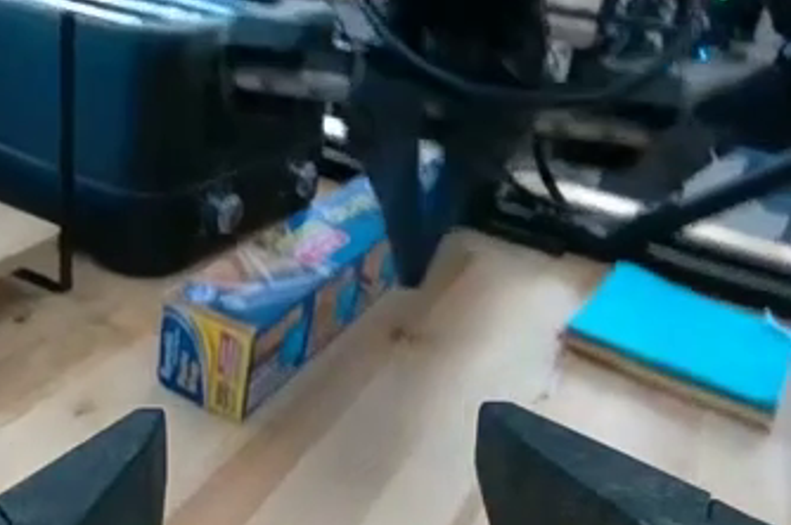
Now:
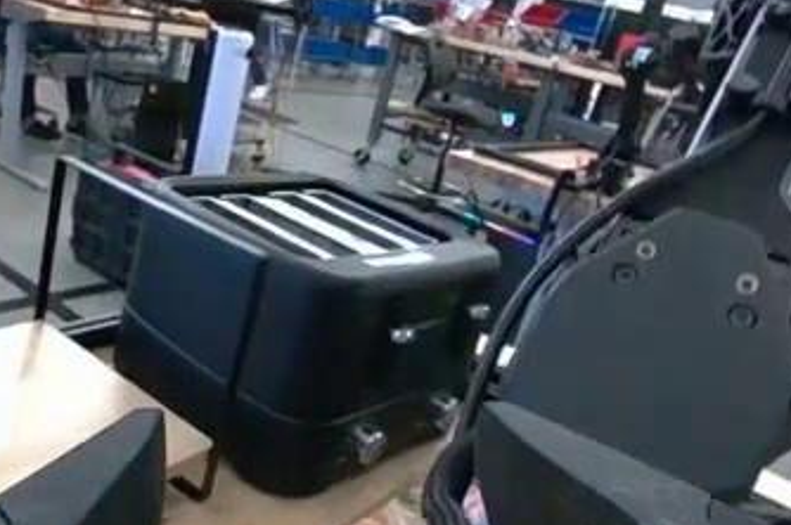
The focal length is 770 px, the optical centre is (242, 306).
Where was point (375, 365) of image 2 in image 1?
[215, 126]
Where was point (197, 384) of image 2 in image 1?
[35, 179]
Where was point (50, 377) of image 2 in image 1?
out of view
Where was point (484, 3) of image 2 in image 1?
out of view
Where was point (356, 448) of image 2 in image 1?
[213, 217]
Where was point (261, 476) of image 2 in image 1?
[122, 261]
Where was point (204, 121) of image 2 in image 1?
out of view
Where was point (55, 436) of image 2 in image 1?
out of view
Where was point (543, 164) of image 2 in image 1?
out of view
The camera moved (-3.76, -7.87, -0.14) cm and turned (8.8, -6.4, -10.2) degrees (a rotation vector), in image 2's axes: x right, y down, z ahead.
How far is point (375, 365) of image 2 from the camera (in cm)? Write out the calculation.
Same point in image 1: (215, 126)
Lens distortion: small
Corrected for the turn = (215, 126) rotated by (-8.8, 6.4, 10.2) degrees = (322, 252)
Shift in y = 252 - 365 = -113 px
Pixels from centre = 252 - 306 = -54 px
Depth = (focal length * move down - pixels from centre * move ahead) / shift = (770 * (-7.87) - (-54) * (-0.14)) / (-113) = (-6059.9 - 7.56) / (-113) = -6067.46 / (-113) = 53.7 cm
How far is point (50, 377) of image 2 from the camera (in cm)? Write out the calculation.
Same point in image 1: out of view, so can't triangulate
Estimated depth: about 54.1 cm
